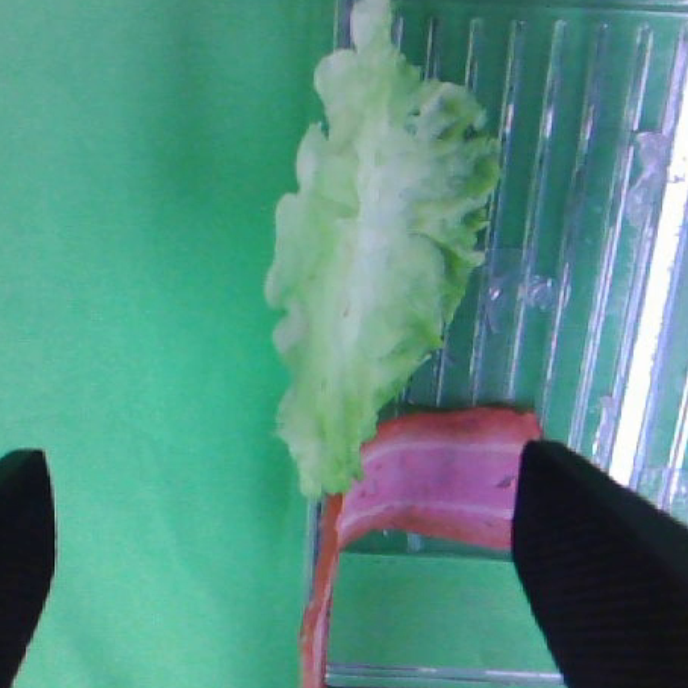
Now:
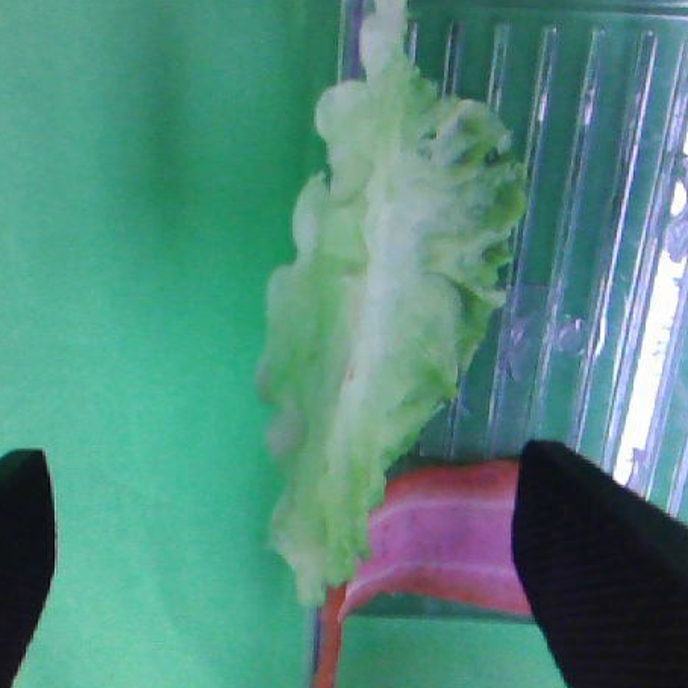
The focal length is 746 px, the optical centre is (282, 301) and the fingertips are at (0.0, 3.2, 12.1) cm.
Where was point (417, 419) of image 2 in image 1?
[406, 366]
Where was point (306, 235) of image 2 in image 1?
[308, 170]
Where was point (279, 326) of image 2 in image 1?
[285, 243]
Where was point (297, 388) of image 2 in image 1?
[301, 300]
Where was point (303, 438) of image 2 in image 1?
[306, 346]
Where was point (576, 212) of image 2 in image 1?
[544, 183]
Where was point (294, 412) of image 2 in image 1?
[298, 318]
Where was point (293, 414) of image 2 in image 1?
[297, 319]
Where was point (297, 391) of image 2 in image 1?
[301, 301]
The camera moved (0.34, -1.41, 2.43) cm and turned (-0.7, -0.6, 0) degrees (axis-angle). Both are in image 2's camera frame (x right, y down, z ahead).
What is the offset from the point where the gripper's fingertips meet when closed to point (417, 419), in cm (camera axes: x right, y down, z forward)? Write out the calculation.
Same point in image 1: (406, 366)
Lens distortion: small
Corrected for the turn = (406, 366) rotated by (0.7, 0.6, 0) degrees = (414, 357)
Parallax in y = 357 − 419 = -62 px
Pixels from centre = 357 − 301 = 56 px
Depth = (focal length × move down − pixels from centre × move ahead) ÷ parallax = (746 × (-1.41) − 56 × 2.43) ÷ (-62) = (-1051.86 − 136.08) ÷ (-62) = -1187.94 ÷ (-62) = 19.2 cm
Right of the camera = (x − centre x) × depth ÷ focal length = (417 − 282) × 19.2 ÷ 746 = 3.5 cm
Down from the camera = (y − centre y) × depth ÷ focal length = (419 − 301) × 19.2 ÷ 746 = 3.0 cm
Offset = (right, down, depth) − fingertips = (3.5, 3.0, 19.2) − (0.0, 3.2, 12.1) = (3.5, -0.2, 7.1) cm
Is that point where the fingertips would close? no
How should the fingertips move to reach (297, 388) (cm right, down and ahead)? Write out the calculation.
Same point in image 1: (301, 300)
Lens distortion: small
Corrected for the turn = (301, 300) rotated by (0.7, 0.6, 0) degrees = (309, 291)
Parallax in y = 291 − 388 = -97 px
Pixels from centre = 291 − 301 = -10 px
Depth = (focal length × move down − pixels from centre × move ahead) ÷ parallax = (746 × (-1.41) − (-10) × 2.43) ÷ (-97) = (-1051.86 − (-24.3)) ÷ (-97) = -1027.56 ÷ (-97) = 10.6 cm
Right of the camera = (x − centre x) × depth ÷ focal length = (297 − 282) × 10.6 ÷ 746 = 0.2 cm
Down from the camera = (y − centre y) × depth ÷ focal length = (388 − 301) × 10.6 ÷ 746 = 1.2 cm
Offset = (right, down, depth) − fingertips = (0.2, 1.2, 10.6) − (0.0, 3.2, 12.1) = (0.2, -2.0, -1.5) cm
Is that point where the fingertips would close? no
